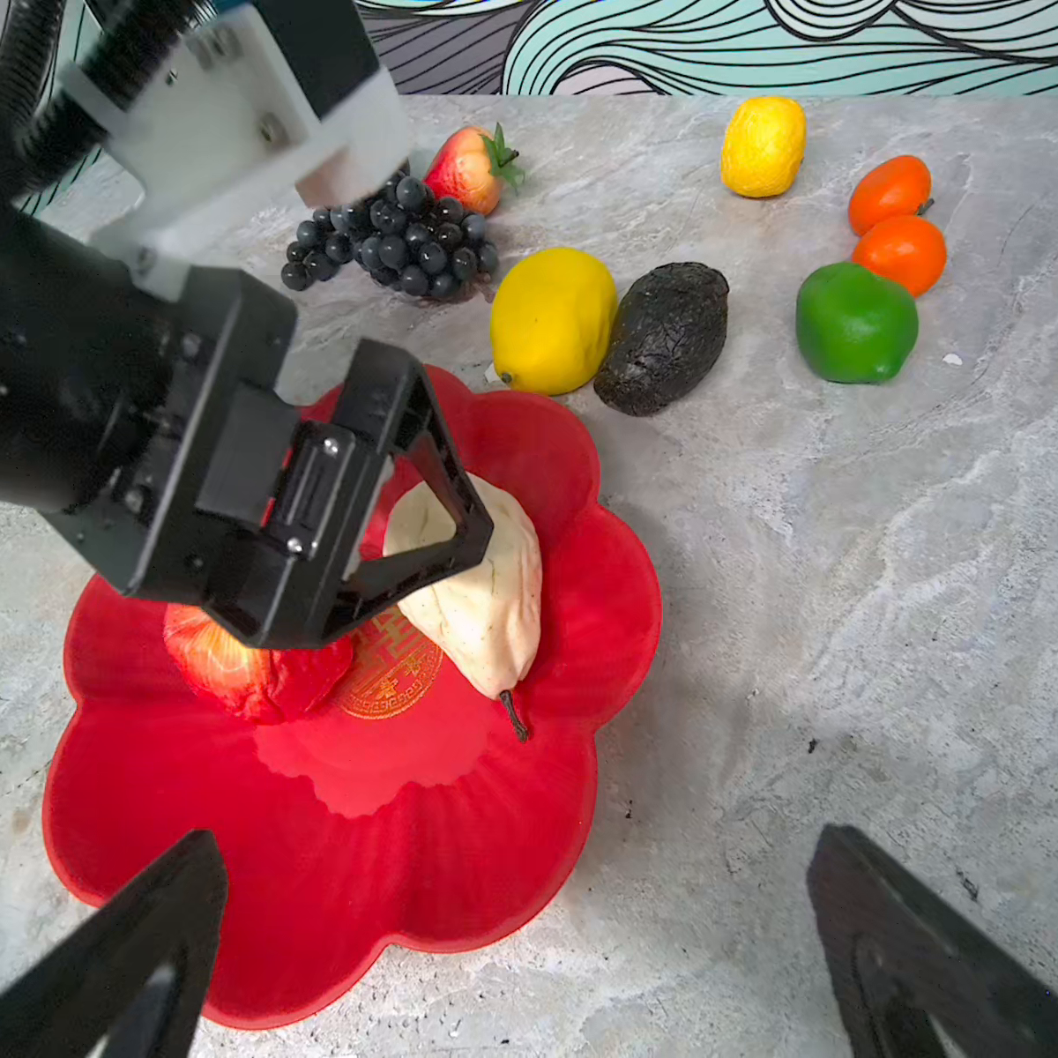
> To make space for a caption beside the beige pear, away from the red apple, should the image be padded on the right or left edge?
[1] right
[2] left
[1] right
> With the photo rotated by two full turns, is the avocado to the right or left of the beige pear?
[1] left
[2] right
[2] right
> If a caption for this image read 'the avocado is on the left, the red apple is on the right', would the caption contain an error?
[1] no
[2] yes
[2] yes
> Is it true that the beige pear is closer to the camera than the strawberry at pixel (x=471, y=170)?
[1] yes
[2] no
[1] yes
